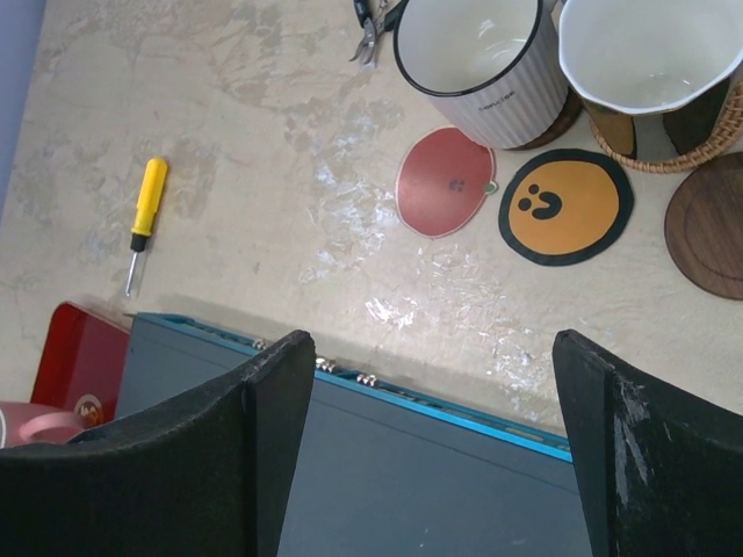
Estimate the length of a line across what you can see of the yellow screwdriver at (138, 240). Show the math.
Physical span ≈ 14.9 cm
Opposite edges: (126, 295), (158, 159)
Span in pixels = √((158 - 126)² + (295 - 159)²) = 140 px
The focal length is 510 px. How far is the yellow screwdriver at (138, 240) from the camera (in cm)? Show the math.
Distance = focal length · physical span / span in pixels = 510 · 14.9 / 140 = 54.3 cm
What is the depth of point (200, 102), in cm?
52.1
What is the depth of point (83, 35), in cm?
63.1
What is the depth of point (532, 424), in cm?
34.4
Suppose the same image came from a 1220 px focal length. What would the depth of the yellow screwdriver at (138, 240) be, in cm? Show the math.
Distance = focal length · physical span / span in pixels = 1220 · 14.9 / 140 = 129.8 cm
